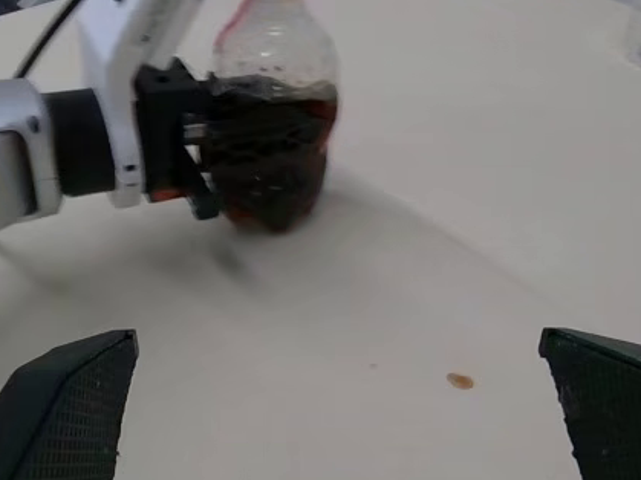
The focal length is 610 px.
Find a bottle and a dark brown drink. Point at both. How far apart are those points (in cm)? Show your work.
Bottle: pixel (274, 80), depth ≈ 30.0 cm
Dark brown drink: pixel (263, 152), depth ≈ 31.6 cm
Difference across the image ≈ 3.2 cm
Depth difference = 31.6 - 30.0 = 1.6 cm
Distance = √(difference across the image² + depth difference²) = √(3.2² + 1.6²) = 3.6 cm
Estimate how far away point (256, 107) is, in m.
0.300
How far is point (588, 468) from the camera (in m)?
0.088
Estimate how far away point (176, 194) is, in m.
0.317
